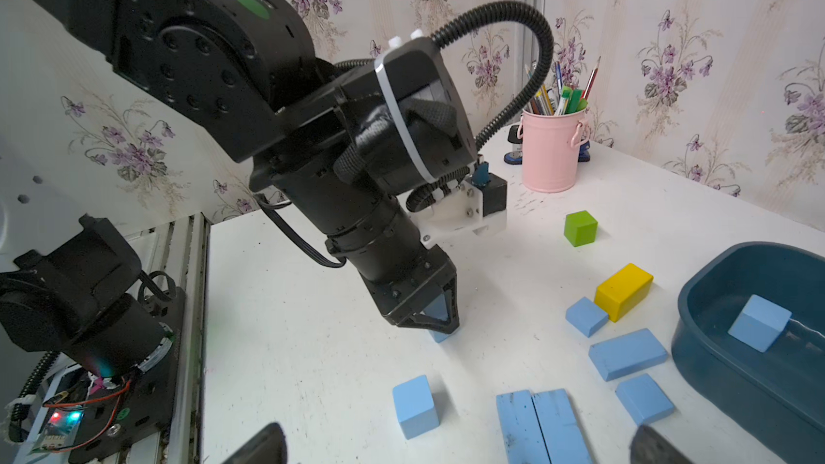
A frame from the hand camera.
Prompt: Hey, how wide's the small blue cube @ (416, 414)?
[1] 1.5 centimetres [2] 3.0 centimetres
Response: 2

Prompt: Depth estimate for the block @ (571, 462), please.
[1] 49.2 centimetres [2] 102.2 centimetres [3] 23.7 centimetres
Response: 3

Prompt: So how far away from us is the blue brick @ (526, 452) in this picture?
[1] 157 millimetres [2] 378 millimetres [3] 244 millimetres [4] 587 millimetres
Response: 3

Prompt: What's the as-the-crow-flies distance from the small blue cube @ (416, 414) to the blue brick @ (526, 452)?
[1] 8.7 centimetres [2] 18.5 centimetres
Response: 1

